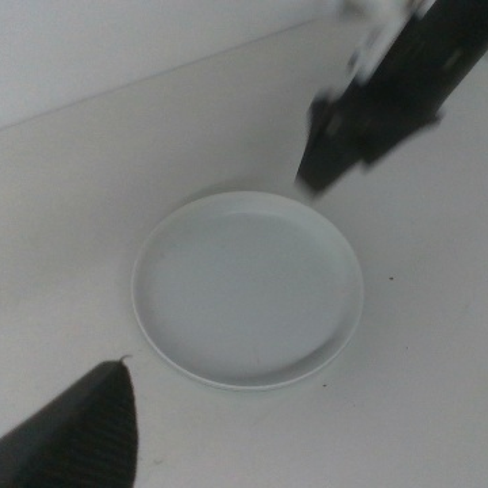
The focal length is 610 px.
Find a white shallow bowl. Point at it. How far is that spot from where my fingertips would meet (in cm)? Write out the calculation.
Where the fingertips would meet: at (320, 404), depth ≈ 11.9 cm
White shallow bowl: at (248, 285), depth ≈ 54.4 cm
Forward = object depth - fingertip depth = 54.4 - 11.9 = 42.5 cm
Right of the fingertips ≈ -5.0 cm
Down from the fingertips ≈ 0.5 cm
Straight-line distance = sqrt(forward^2 + right^2 + down^2) = sqrt(42.5^2 + (-5.0)^2 + 0.5^2) = 42.8 cm
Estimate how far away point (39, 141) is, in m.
0.62
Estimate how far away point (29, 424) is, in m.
0.09
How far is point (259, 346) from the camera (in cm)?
50.5
